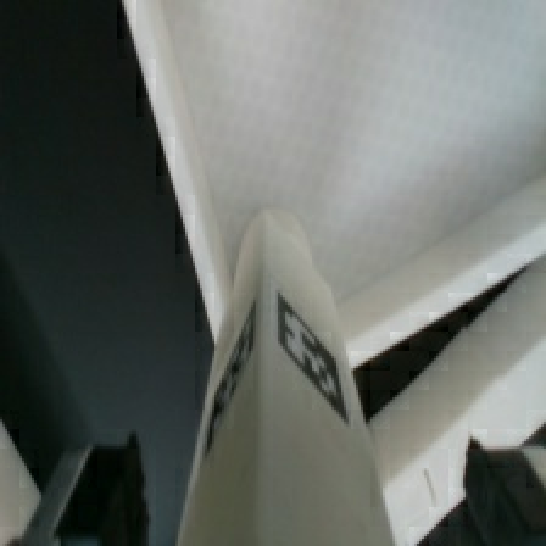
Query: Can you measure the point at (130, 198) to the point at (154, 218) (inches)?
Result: 0.4 in
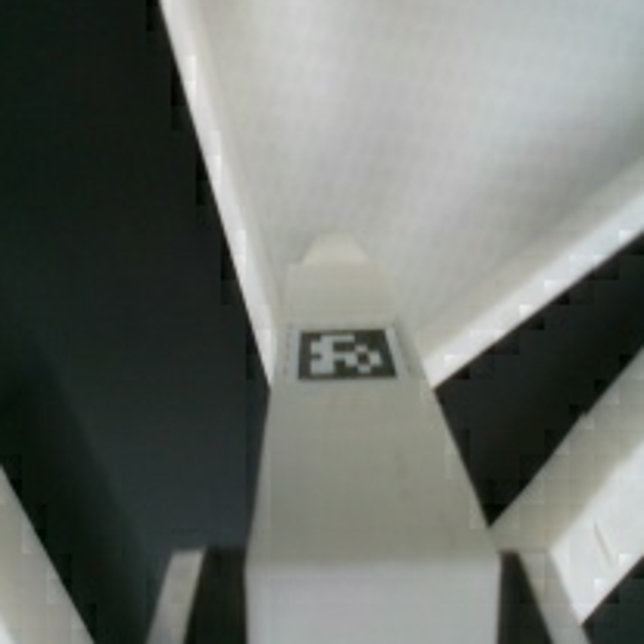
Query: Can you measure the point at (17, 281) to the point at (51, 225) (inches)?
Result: 0.8 in
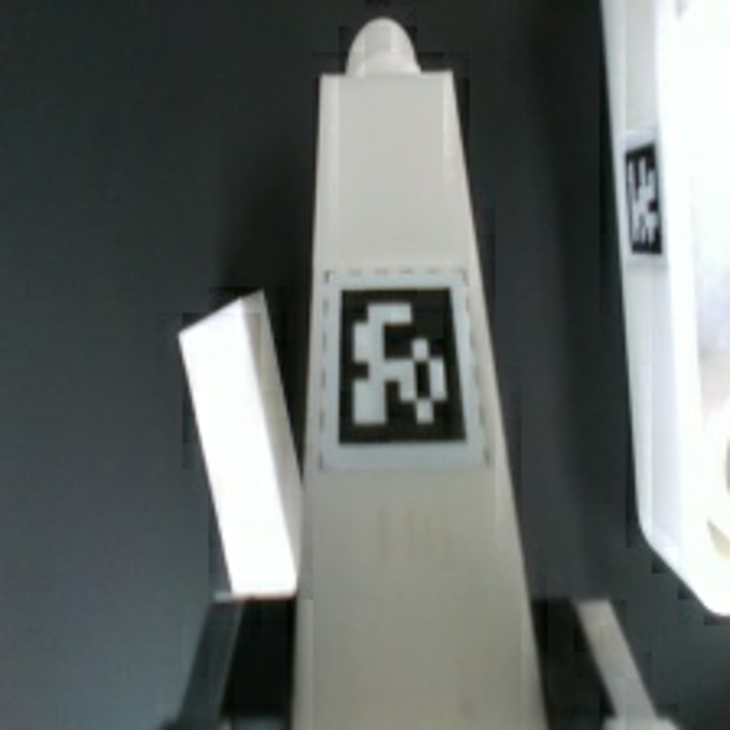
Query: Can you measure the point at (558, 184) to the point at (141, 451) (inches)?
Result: 6.3 in
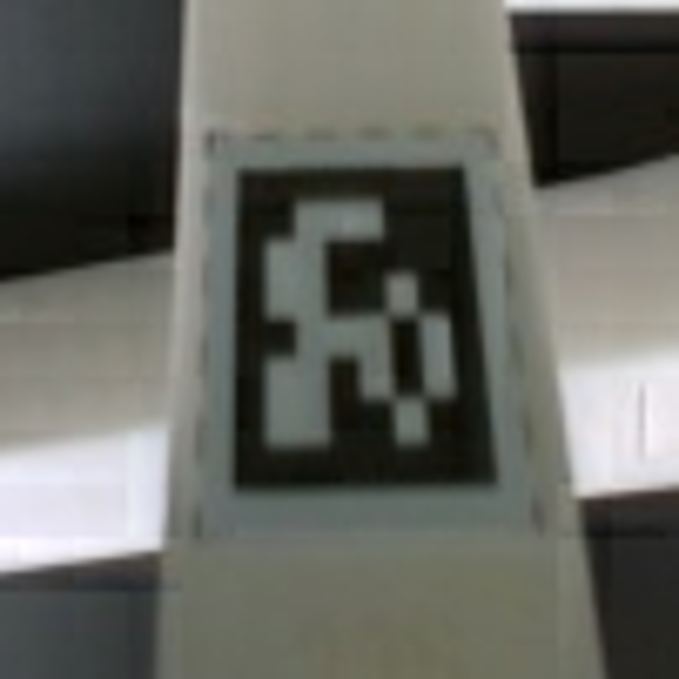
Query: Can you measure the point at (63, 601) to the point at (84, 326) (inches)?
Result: 2.8 in
